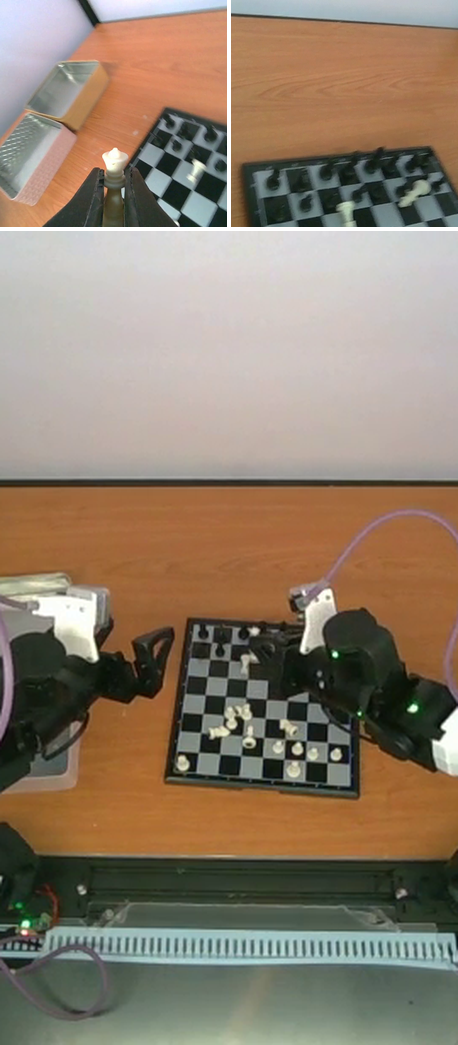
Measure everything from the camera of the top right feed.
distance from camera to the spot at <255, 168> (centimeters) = 38.5
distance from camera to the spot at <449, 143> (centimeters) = 54.6
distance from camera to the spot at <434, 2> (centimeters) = 80.6
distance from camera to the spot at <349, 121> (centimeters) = 50.6
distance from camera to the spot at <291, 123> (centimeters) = 46.6
